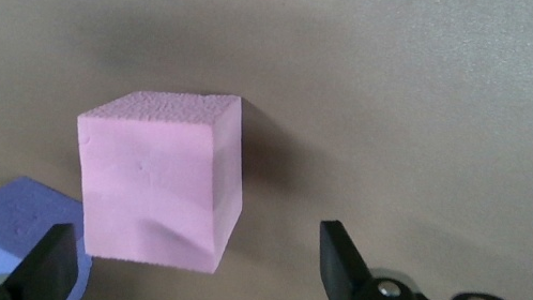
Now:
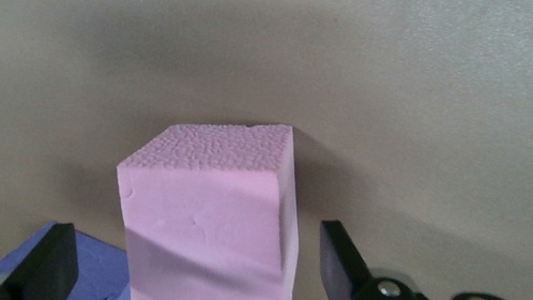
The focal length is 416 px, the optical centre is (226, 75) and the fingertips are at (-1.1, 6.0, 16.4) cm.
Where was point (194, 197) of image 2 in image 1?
[141, 144]
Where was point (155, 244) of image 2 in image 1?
[107, 186]
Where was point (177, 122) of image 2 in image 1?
[139, 89]
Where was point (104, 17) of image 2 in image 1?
out of view
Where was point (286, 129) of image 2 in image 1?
[234, 98]
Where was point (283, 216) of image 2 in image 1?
[220, 167]
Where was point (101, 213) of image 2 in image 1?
[65, 170]
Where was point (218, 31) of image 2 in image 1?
[180, 9]
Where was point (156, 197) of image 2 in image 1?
[110, 144]
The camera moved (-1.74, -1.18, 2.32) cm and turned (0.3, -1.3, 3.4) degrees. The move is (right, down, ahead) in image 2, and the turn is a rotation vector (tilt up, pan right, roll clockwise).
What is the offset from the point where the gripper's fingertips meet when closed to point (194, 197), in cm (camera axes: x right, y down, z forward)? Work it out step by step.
Same point in image 1: (141, 144)
Lens distortion: small
Without the rotation = (141, 144) rotated by (-0.3, 1.3, -3.4) degrees = (155, 151)
Shift in y = 151 - 197 = -46 px
Pixels from centre = 151 - 75 = 76 px
Depth = (focal length * move down - pixels from centre * move ahead) / shift = (416 * (-1.18) - 76 * 2.32) / (-46) = (-490.88 - 176.32) / (-46) = -667.2 / (-46) = 14.5 cm
Right of the camera = (x - centre x) * depth / focal length = (194 - 226) * 14.5 / 416 = -1.1 cm
Down from the camera = (y - centre y) * depth / focal length = (197 - 75) * 14.5 / 416 = 4.3 cm
From the fingertips = (right, down, depth) - fingertips = (-1.1, 4.3, 14.5) - (-1.1, 6.0, 16.4) = (0.0, -1.7, -1.9) cm
Between the fingers? no
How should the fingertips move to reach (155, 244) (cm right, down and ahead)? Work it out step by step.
Same point in image 1: (107, 186)
Lens distortion: small
Without the rotation = (107, 186) rotated by (-0.3, 1.3, -3.4) degrees = (124, 194)
Shift in y = 194 - 244 = -50 px
Pixels from centre = 194 - 75 = 119 px
Depth = (focal length * move down - pixels from centre * move ahead) / shift = (416 * (-1.18) - 119 * 2.32) / (-50) = (-490.88 - 276.08) / (-50) = -766.96 / (-50) = 15.3 cm
Right of the camera = (x - centre x) * depth / focal length = (155 - 226) * 15.3 / 416 = -2.6 cm
Down from the camera = (y - centre y) * depth / focal length = (244 - 75) * 15.3 / 416 = 6.2 cm
From the fingertips = (right, down, depth) - fingertips = (-2.6, 6.2, 15.3) - (-1.1, 6.0, 16.4) = (-1.5, 0.2, -1.1) cm
Between the fingers? yes
